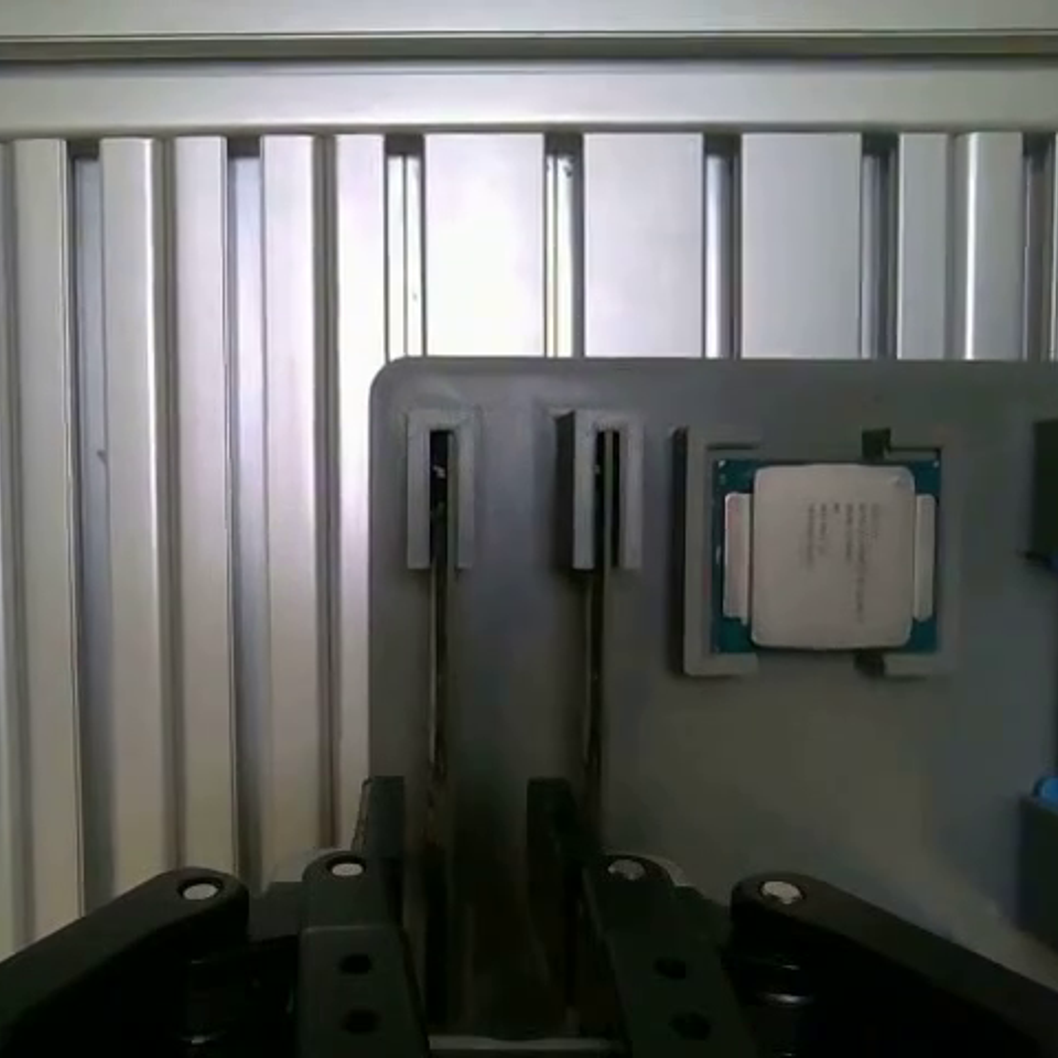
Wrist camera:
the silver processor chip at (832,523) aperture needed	3.7cm
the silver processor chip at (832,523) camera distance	19.7cm
